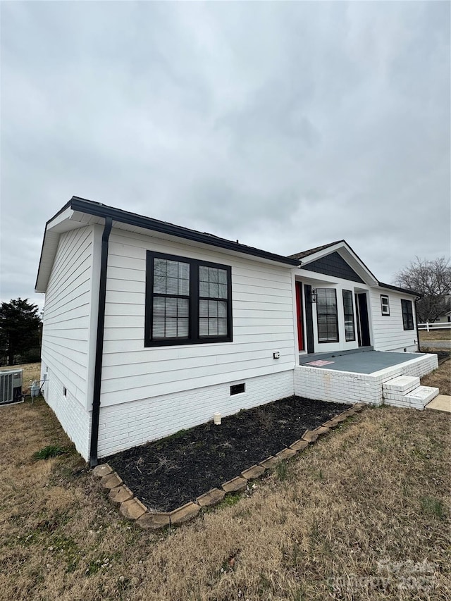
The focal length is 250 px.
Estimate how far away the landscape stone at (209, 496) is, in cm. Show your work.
Edge pixels: (199, 505), (223, 491)
Physical span ~ 26.8 cm
Span in pixels = sqrt((223 - 199)**2 + (505 - 491)**2) = 28 px
Depth = focal length * physical span / span in pixels = 250 * 26.8 / 28 = 239.3 cm
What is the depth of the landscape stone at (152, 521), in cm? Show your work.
Edge pixels: (135, 521), (170, 522)
Physical span ~ 28.6 cm
Span in pixels = sqrt((170 - 135)**2 + (522 - 521)**2) = 35 px
Depth = focal length * physical span / span in pixels = 250 * 28.6 / 35 = 204.3 cm
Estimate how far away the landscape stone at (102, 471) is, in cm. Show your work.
Edge pixels: (92, 475), (110, 466)
Physical span ~ 22.4 cm
Span in pixels = sqrt((110 - 92)**2 + (475 - 466)**2) = 20 px
Depth = focal length * physical span / span in pixels = 250 * 22.4 / 20 = 280.0 cm
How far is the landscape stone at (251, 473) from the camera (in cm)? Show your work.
Edge pixels: (244, 478), (264, 467)
Physical span ~ 24.6 cm
Span in pixels = sqrt((264 - 244)**2 + (478 - 467)**2) = 23 px
Depth = focal length * physical span / span in pixels = 250 * 24.6 / 23 = 267.4 cm
